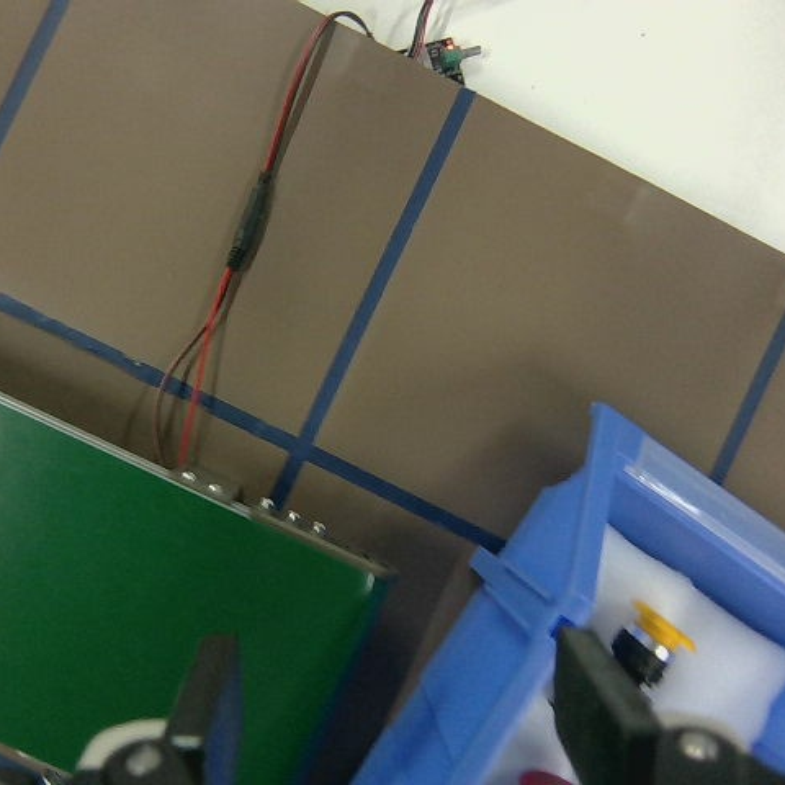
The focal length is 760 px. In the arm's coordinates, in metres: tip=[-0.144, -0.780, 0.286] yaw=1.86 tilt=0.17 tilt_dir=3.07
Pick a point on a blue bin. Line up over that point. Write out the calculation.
Blue bin: at (450, 735)
Where the gripper would land: (333, 523)
Gap right in the image ~ 0.052 m
Gap up in the image ~ -0.093 m
Image right, in the arm's axes = (cos(yaw), sin(yaw)) = (cos(1.86), sin(1.86)) = (-0.285, 0.958)
Image up, in the arm's axes = (-sin(yaw), cos(yaw)) = (-0.958, -0.285)
Move = gap right * image right + gap up * image up = 0.052 * (-0.285, 0.958) + (-0.093) * (-0.958, -0.285) = (0.074, 0.076) m
Target = tip + move = (-0.144, -0.780) + (0.074, 0.076) = (-0.070, -0.704) m
Distance to move = sqrt(0.074**2 + 0.076**2) = 0.106 m
Already lined up (within 0.02 m)? 0.106 >= 0.02, so no
